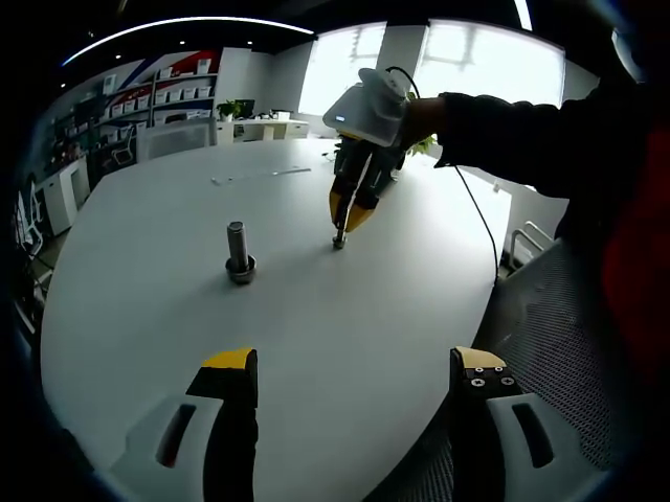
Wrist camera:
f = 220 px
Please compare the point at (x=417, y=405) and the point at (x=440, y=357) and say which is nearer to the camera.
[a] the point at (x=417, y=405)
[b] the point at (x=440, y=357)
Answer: a
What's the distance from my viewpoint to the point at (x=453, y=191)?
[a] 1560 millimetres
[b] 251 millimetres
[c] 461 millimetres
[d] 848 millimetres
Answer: d
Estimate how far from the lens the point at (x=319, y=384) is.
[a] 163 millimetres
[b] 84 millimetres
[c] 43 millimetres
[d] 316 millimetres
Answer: a
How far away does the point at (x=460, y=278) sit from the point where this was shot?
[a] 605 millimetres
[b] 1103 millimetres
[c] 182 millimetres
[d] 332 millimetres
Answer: d
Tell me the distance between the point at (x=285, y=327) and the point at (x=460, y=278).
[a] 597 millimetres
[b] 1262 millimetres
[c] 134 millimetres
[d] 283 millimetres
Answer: d
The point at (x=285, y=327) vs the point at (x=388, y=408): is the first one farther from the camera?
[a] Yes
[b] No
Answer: a
